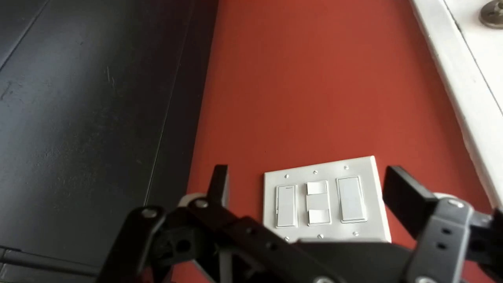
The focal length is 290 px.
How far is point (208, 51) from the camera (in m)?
0.65
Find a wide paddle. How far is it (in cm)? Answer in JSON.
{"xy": [351, 200], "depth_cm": 38.7}
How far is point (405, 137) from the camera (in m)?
0.41
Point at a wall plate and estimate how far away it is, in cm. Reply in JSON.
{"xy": [331, 171], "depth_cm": 42.1}
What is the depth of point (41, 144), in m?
0.28
